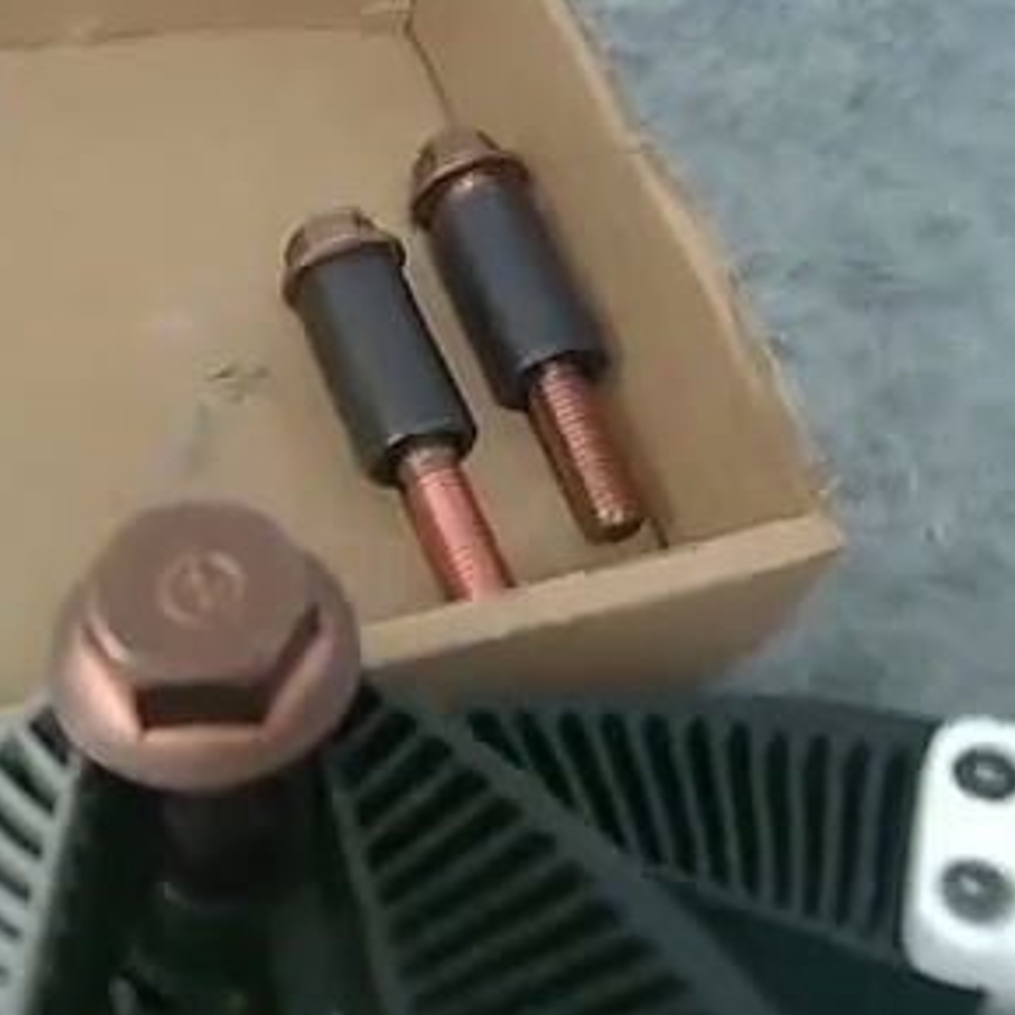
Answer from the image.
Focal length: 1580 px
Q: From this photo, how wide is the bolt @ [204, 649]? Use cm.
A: roughly 1.9 centimeters
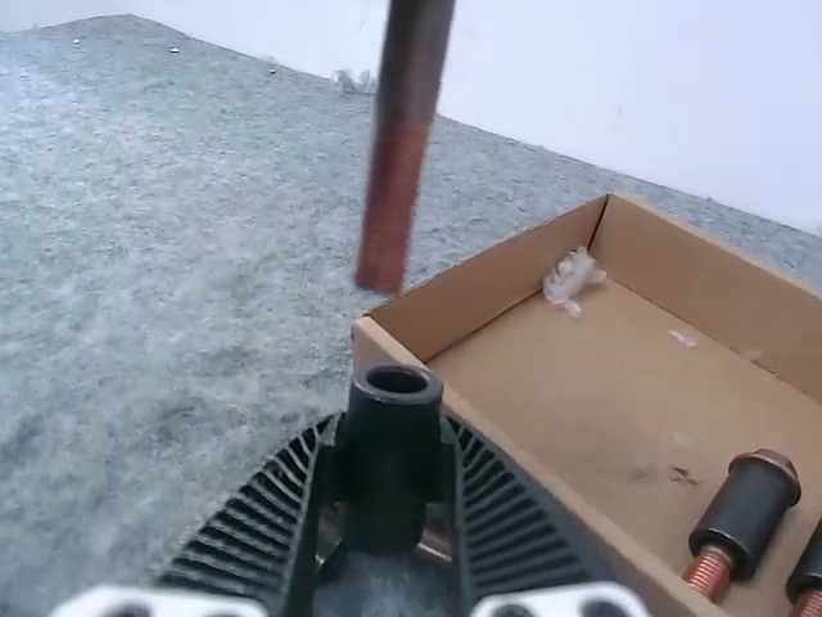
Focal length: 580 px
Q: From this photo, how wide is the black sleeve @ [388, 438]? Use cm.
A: roughly 2.1 centimeters
